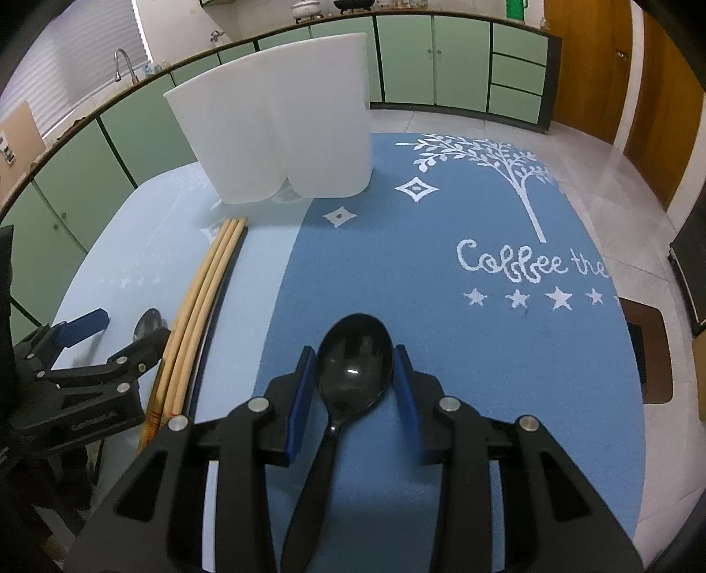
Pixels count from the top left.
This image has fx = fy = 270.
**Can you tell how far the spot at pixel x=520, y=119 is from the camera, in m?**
Roughly 1.32 meters.

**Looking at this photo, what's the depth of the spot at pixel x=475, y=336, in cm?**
I'd say 12 centimeters.

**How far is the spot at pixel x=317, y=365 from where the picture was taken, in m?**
I'd estimate 0.11 meters.

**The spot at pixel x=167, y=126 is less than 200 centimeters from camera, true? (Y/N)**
Y

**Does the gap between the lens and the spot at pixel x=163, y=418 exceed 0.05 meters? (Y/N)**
Y

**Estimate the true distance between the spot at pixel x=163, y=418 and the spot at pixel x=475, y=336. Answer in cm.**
Best guess: 17 centimeters.

